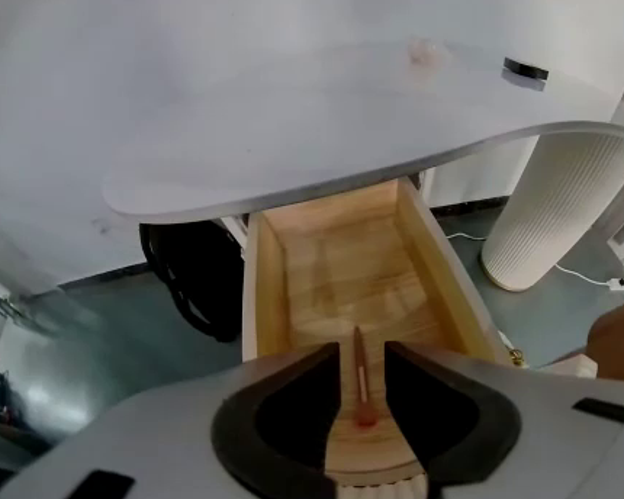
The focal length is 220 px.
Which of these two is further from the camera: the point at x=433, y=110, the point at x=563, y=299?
Looks like the point at x=563, y=299.
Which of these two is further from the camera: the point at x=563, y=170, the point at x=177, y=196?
Looks like the point at x=563, y=170.
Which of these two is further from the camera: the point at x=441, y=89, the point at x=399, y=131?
Looks like the point at x=441, y=89.
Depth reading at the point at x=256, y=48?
Its depth is about 45.9 cm.
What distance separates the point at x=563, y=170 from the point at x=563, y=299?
Somewhere around 61.6 cm.
